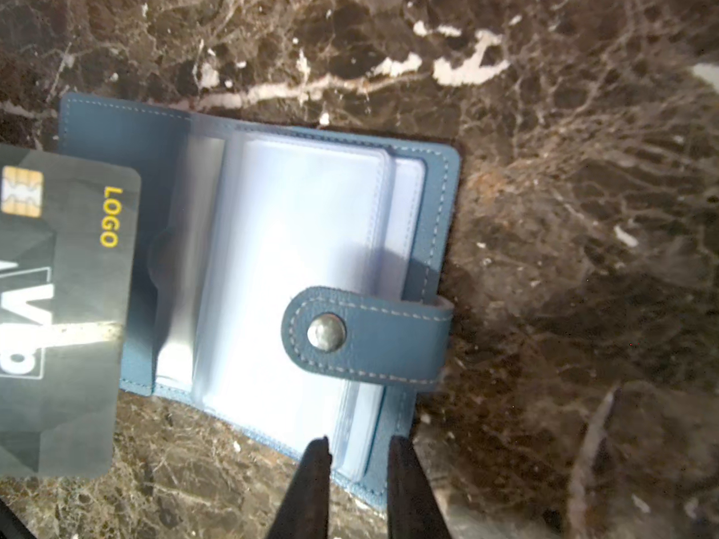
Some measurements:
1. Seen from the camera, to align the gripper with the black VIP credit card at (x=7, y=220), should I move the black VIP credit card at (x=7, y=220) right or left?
right
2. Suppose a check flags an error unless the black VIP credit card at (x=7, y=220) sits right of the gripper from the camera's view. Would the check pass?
no
